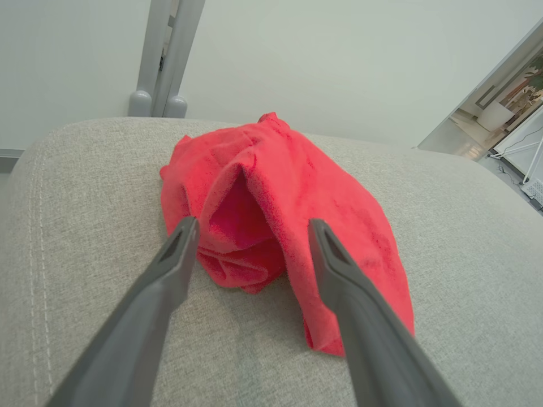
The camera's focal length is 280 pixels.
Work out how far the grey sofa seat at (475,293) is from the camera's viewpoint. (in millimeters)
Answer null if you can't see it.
~300 millimetres
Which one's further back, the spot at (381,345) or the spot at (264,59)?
The spot at (264,59)
